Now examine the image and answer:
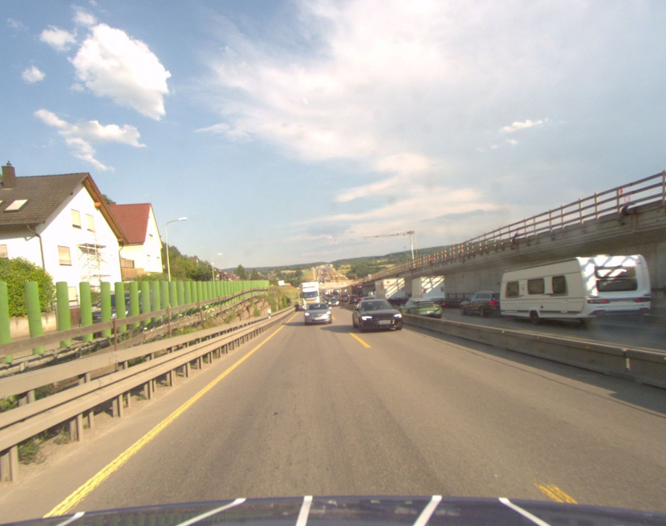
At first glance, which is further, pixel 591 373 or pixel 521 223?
pixel 521 223

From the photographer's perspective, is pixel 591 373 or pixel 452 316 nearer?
pixel 591 373

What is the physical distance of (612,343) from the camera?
11.3 m

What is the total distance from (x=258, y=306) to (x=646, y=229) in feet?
68.7

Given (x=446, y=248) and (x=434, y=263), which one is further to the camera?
(x=434, y=263)

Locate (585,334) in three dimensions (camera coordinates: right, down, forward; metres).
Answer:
(8.65, 2.53, 13.53)

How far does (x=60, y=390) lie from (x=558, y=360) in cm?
873

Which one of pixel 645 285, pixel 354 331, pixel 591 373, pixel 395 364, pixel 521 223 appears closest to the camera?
pixel 591 373

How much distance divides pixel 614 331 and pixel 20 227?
2935 centimetres

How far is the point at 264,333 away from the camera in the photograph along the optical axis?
2077 cm

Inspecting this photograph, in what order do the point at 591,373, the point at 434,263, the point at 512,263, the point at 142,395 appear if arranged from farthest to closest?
the point at 434,263, the point at 512,263, the point at 591,373, the point at 142,395

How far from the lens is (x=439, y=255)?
4570cm

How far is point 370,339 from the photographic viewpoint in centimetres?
1499

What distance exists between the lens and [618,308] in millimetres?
13044

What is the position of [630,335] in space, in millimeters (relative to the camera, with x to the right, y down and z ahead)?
(9657, 2450, 12913)

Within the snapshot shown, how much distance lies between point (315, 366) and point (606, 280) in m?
10.6

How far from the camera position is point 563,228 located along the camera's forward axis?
23.8m

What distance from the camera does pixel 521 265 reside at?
30.3m

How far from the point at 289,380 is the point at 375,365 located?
8.06ft

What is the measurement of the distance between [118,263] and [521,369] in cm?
3360

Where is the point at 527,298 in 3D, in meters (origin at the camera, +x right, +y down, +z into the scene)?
(8.42, 1.67, 17.16)

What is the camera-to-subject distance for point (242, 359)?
1123cm

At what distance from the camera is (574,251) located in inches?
935
